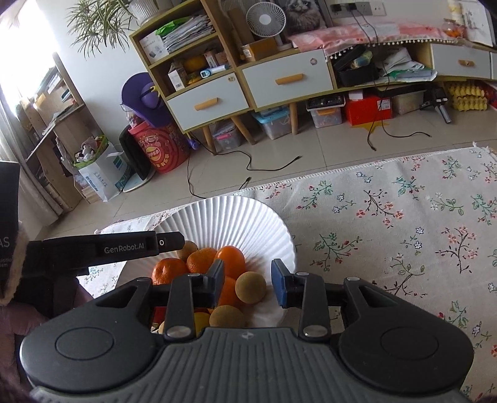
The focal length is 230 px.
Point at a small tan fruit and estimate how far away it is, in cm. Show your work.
Position in the image: (251, 284)
Edge pixels: (234, 287), (266, 287)
Size in pixels = 266 − 234 = 32 px
Physical size ≈ 2.3 cm
Distance from the camera = focal length × physical size ÷ size in pixels = 230 × 2.3 ÷ 32 = 16.5 cm
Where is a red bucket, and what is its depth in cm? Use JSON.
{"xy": [164, 146], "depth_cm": 121.6}
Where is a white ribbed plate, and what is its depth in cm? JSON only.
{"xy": [220, 221], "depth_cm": 26.2}
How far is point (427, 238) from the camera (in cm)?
17.4
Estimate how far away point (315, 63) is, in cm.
77.9
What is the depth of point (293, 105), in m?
0.964
